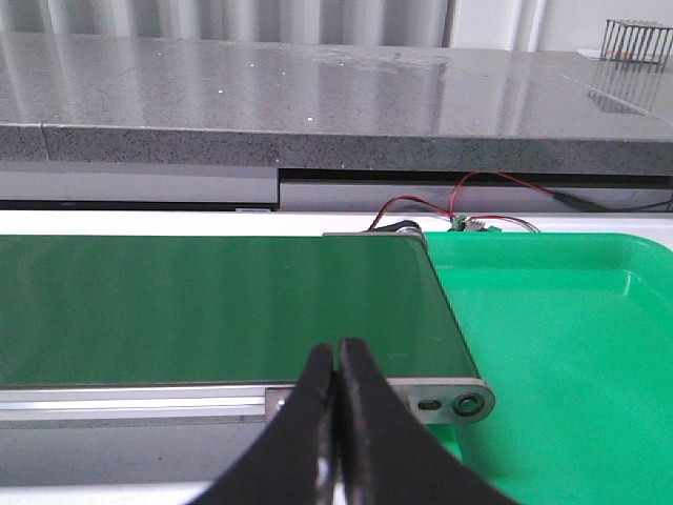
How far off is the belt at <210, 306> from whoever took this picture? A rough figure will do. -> 25cm
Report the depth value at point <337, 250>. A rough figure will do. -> 30cm
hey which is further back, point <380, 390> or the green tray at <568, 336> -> the green tray at <568, 336>
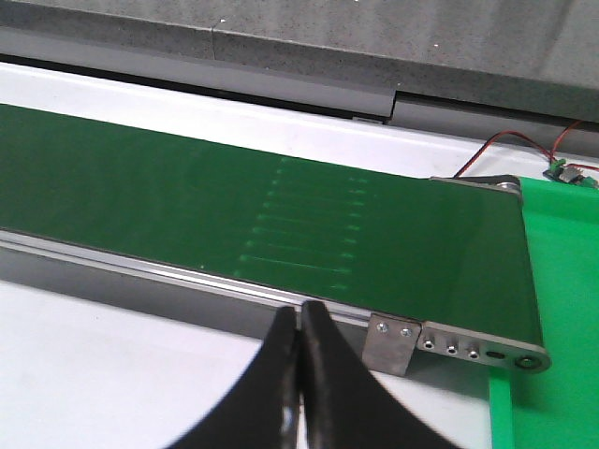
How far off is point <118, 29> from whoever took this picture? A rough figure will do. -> 47cm
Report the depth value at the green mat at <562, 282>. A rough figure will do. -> 33cm
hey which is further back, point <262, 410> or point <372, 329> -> point <372, 329>
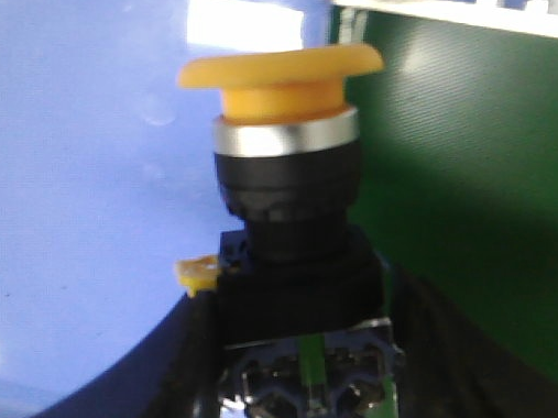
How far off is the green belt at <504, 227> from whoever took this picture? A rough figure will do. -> 15cm
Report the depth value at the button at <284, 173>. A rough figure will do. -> 10cm
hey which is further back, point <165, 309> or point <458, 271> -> point <165, 309>
